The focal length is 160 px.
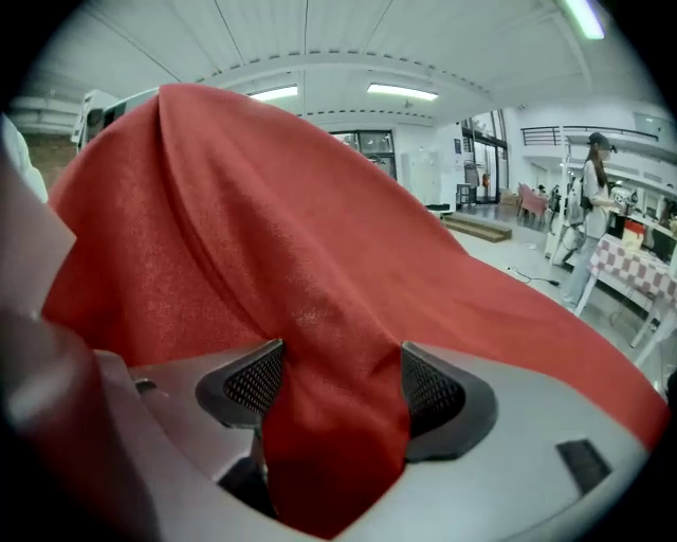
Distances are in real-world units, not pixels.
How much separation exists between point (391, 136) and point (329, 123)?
5.256ft

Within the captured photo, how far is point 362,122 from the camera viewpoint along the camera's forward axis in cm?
286.8

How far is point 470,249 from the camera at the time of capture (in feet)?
6.762

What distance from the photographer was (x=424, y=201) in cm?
334.3

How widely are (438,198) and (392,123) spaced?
7.009 feet

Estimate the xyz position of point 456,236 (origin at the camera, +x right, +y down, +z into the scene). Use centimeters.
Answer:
(217.2, -59.2, 259.2)

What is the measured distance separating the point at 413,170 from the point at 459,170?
1939 mm

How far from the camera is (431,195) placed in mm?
3307

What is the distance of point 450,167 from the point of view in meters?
3.444

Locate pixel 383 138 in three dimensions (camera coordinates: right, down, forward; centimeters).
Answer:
(107.0, -325.9, 328.6)

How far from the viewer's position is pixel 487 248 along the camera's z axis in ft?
6.483

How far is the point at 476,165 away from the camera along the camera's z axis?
3.359 metres

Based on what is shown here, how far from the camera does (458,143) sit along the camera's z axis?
10.569ft

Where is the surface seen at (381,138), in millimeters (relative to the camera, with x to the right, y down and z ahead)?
(1012, -3244, 3279)

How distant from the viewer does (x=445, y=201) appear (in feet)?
11.458
